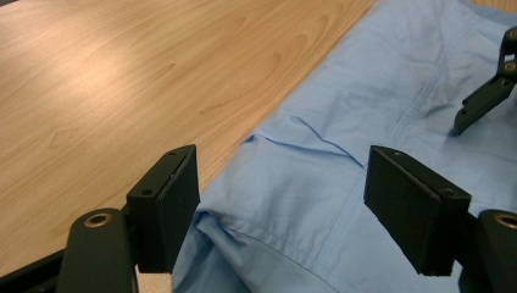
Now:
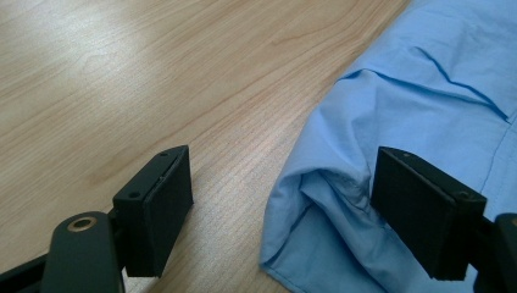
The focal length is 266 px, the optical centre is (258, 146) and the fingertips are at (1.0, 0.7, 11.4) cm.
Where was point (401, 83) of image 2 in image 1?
[284, 144]
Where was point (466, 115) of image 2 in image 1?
[334, 165]
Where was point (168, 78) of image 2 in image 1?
[117, 147]
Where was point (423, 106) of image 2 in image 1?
[301, 160]
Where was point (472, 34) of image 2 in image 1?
[344, 100]
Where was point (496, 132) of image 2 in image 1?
[354, 177]
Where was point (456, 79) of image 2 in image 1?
[326, 138]
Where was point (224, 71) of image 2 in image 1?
[160, 139]
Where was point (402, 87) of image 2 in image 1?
[285, 147]
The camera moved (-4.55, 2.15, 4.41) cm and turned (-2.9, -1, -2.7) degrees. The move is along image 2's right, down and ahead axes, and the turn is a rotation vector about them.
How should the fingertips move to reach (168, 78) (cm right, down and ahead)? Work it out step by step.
Same point in image 1: (117, 147)
Lens distortion: small
With the camera's turn undone = (117, 147) rotated by (2.9, 1, 2.7) degrees = (123, 127)
Shift in y = 127 - 78 = 49 px
Pixels from centre = 127 - 146 = -19 px
Depth = (focal length × move down - pixels from centre × move ahead) / shift = (266 × 2.15 - (-19) × 4.41) / 49 = (571.9 - (-83.79)) / 49 = 655.69 / 49 = 13.4 cm
Right of the camera = (x - centre x) × depth / focal length = (168 - 258) × 13.4 / 266 = -4.5 cm
Down from the camera = (y - centre y) × depth / focal length = (78 - 146) × 13.4 / 266 = -3.4 cm
From the fingertips = (right, down, depth) - fingertips = (-4.5, -3.4, 13.4) - (1.0, 0.7, 11.4) = (-5.5, -4.1, 2.0) cm
Between the fingers? no
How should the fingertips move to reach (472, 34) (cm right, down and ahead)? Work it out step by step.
Same point in image 1: (344, 100)
Lens distortion: small
With the camera's turn undone = (344, 100) rotated by (2.9, 1, 2.7) degrees = (352, 90)
Shift in x = 352 - 472 = -120 px
Pixels from centre = 352 - 258 = 94 px
Depth = (focal length × move right - pixels from centre × move ahead) / shift = (266 × (-4.55) - 94 × 4.41) / (-120) = (-1210.3 - 414.54) / (-120) = -1624.84 / (-120) = 13.5 cm
Right of the camera = (x - centre x) × depth / focal length = (472 - 258) × 13.5 / 266 = 10.9 cm
Down from the camera = (y - centre y) × depth / focal length = (34 - 146) × 13.5 / 266 = -5.7 cm
From the fingertips = (right, down, depth) - fingertips = (10.9, -5.7, 13.5) - (1.0, 0.7, 11.4) = (9.9, -6.4, 2.1) cm
Between the fingers? no
